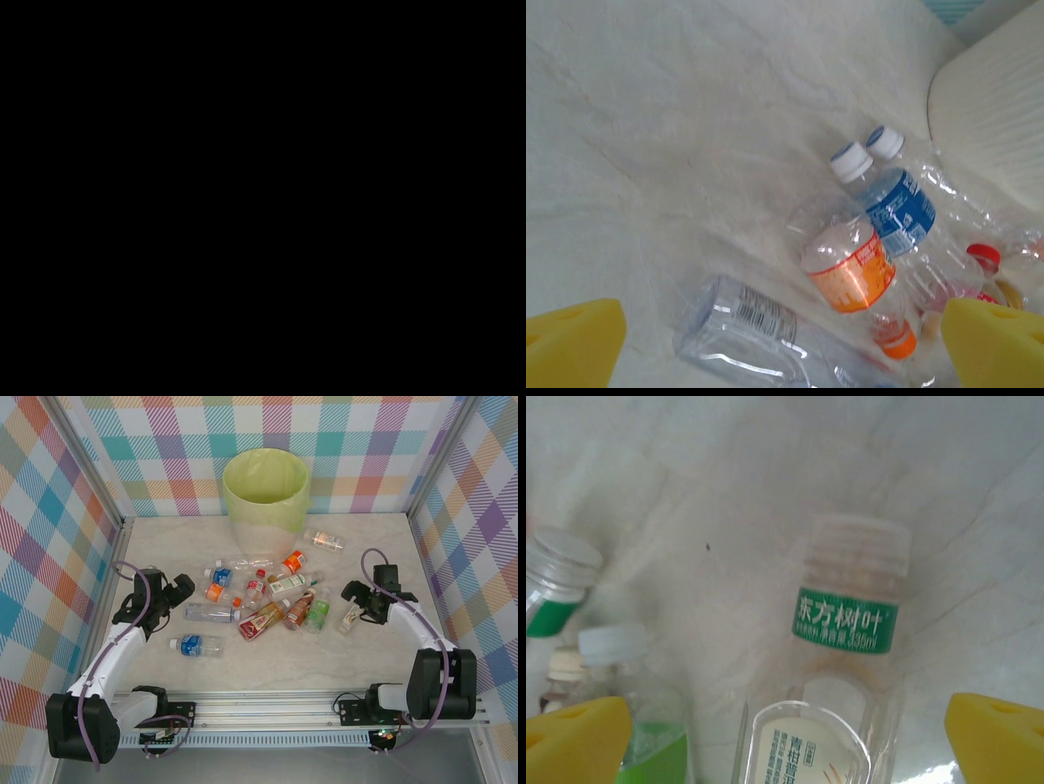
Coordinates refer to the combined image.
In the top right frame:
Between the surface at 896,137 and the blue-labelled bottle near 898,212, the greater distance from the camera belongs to the surface at 896,137.
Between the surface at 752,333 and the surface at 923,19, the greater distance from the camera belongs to the surface at 923,19.
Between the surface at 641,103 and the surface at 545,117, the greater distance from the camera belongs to the surface at 641,103.
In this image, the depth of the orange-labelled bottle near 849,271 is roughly 215 mm.
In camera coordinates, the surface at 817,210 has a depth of 238 mm.
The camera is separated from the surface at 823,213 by 233 mm.
